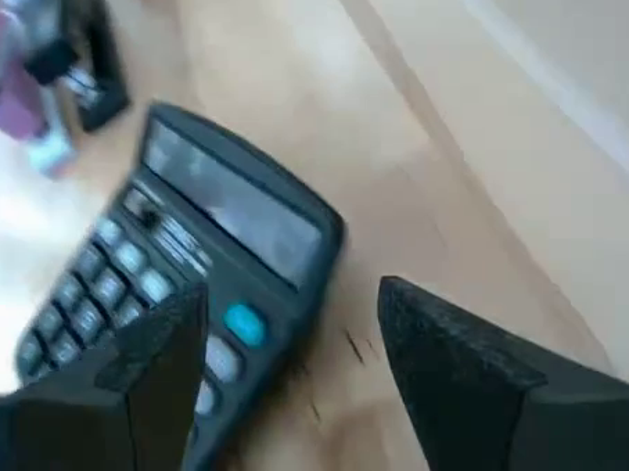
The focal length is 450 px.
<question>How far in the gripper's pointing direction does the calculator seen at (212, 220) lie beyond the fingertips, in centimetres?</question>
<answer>approx. 5.2 centimetres</answer>
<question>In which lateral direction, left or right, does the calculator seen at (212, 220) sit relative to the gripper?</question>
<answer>left</answer>
